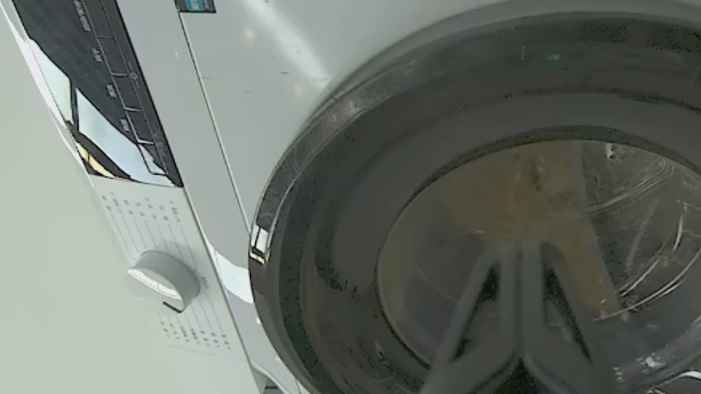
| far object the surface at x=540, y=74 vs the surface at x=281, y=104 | the surface at x=281, y=104 |
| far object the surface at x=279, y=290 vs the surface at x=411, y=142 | the surface at x=279, y=290 |
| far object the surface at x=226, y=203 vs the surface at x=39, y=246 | the surface at x=39, y=246 |
